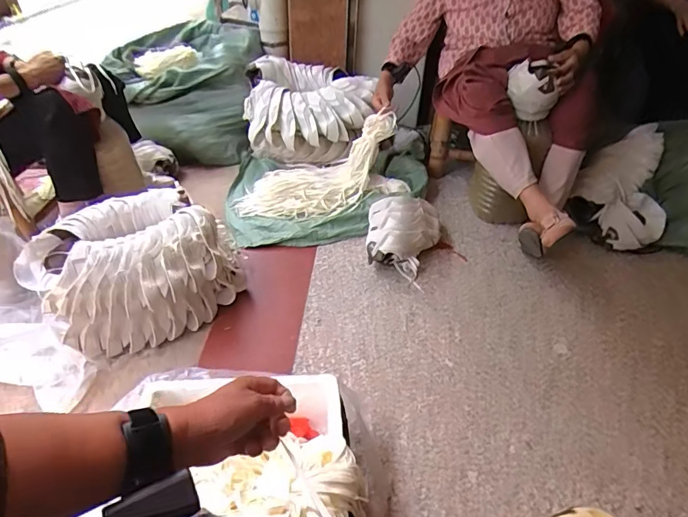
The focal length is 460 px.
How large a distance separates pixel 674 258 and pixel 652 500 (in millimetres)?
786

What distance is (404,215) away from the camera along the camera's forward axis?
4.174 feet

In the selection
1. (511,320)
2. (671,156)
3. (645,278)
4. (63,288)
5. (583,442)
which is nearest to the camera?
(583,442)

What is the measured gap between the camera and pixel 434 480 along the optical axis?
867 mm

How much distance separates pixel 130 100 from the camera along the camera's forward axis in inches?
79.98

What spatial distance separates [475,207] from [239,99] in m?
0.996

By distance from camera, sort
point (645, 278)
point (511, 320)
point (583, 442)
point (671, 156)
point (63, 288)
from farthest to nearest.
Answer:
point (671, 156) > point (645, 278) > point (511, 320) > point (63, 288) > point (583, 442)

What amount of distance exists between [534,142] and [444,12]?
47.8 centimetres

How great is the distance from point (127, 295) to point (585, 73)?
1.274 metres

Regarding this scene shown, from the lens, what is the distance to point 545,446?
921 millimetres

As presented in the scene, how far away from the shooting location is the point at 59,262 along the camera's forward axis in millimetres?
1196

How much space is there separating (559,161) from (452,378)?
0.664 meters

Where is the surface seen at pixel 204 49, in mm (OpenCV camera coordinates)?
(-613, -917, 2035)

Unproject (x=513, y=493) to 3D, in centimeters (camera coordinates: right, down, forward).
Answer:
(31.2, 43.1, 85.3)

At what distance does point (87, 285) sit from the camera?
1.028 metres

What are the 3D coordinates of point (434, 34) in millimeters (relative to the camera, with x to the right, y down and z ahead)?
(285, -707, 1465)

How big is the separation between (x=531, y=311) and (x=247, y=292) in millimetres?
746

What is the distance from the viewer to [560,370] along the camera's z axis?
3.470 ft

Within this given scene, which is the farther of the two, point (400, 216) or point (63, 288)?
point (400, 216)

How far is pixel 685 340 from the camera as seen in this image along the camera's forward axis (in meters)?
1.118

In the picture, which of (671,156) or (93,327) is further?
(671,156)

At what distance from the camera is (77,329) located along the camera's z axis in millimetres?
1064
